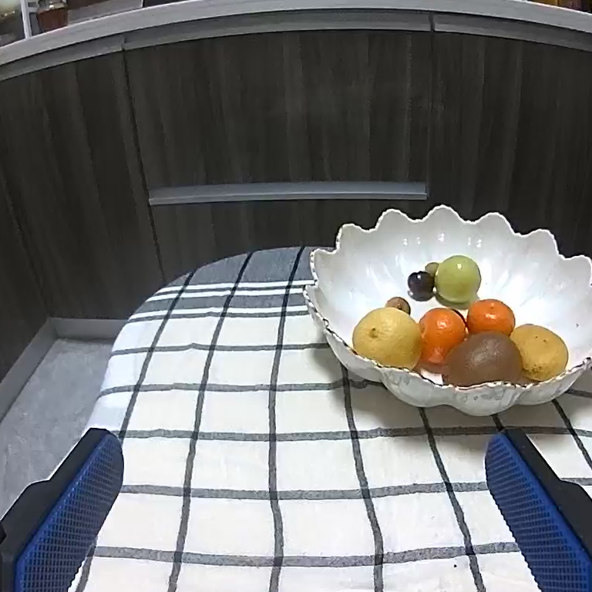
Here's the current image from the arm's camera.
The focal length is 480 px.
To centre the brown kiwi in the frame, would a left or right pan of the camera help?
right

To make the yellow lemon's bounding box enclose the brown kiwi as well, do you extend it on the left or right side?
right

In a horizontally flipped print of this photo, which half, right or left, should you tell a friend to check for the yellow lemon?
left

